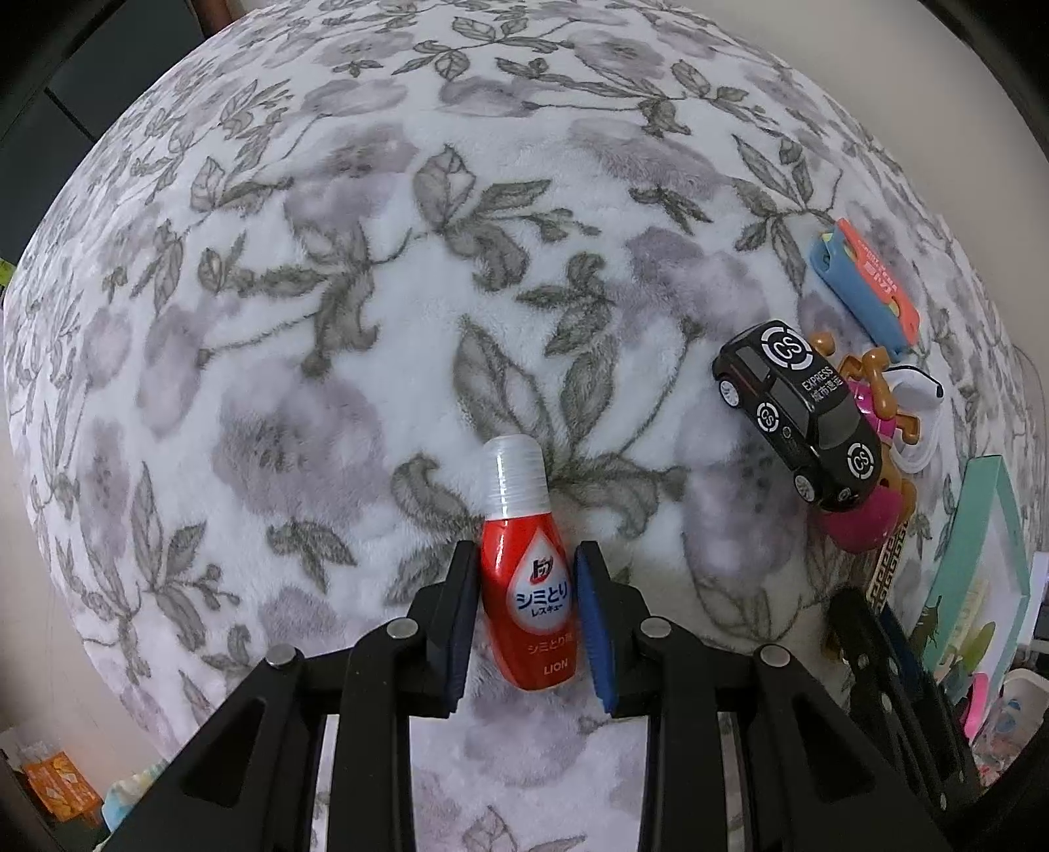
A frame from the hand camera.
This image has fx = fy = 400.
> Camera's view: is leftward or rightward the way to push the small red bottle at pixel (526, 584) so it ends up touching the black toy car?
Rightward
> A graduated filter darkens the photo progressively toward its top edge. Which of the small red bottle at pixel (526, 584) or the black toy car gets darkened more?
The black toy car
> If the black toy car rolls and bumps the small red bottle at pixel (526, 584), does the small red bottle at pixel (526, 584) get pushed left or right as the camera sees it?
Left
